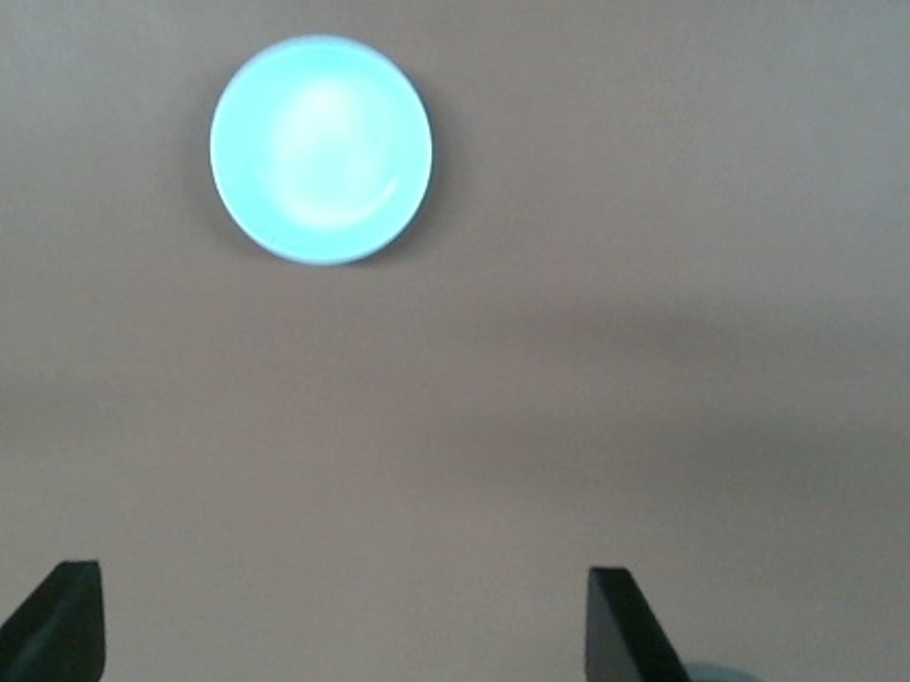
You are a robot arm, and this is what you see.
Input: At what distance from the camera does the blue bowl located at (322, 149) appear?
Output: In camera coordinates, the blue bowl has a depth of 18.8 inches.
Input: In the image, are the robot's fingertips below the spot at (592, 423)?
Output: Yes.
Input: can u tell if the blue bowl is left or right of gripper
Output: The blue bowl lies to the gripper's left.
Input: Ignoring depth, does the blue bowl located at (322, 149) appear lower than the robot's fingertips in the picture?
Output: No.
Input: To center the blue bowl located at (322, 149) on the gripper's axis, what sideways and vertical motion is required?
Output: The in-plane displacement from the gripper axis to the blue bowl located at (322, 149) amounts to 1.4 inches to the left and 4.0 inches up.
